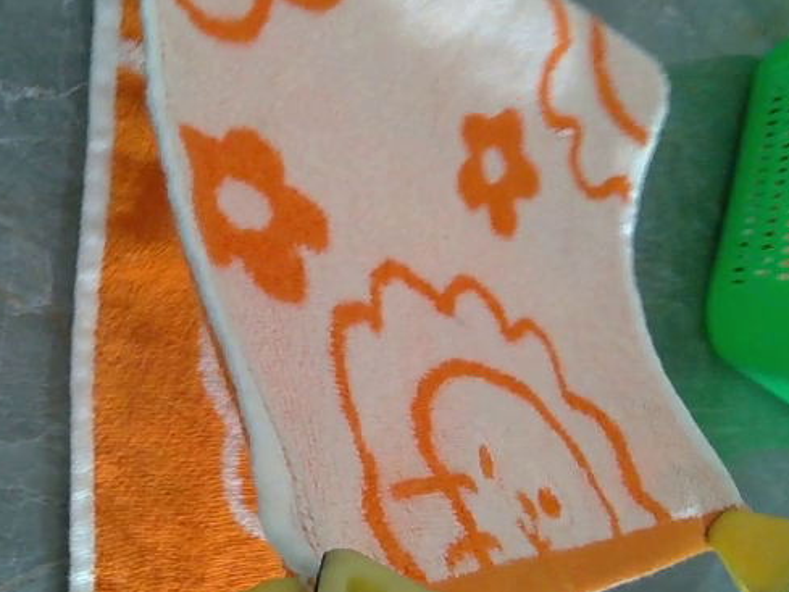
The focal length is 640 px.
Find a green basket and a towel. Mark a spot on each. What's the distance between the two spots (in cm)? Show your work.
Green basket: at (767, 300), depth ≈ 32.6 cm
Towel: at (409, 152), depth ≈ 22.1 cm
Difference in the image plane ≈ 20.8 cm
Depth difference = 32.6 − 22.1 = 10.5 cm
Total distance = √(difference in the image plane² + depth difference²) = √(20.8² + 10.5²) = 23.3 cm
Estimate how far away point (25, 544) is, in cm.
16.6
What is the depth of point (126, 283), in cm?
17.4
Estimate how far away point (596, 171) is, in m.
0.28
